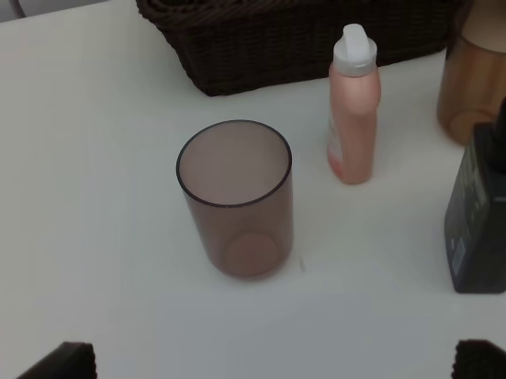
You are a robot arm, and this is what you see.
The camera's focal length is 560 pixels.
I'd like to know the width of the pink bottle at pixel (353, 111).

approximately 33 millimeters

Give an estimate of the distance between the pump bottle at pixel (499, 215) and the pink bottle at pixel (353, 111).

approximately 124 millimeters

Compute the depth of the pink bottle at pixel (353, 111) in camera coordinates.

approximately 385 millimeters

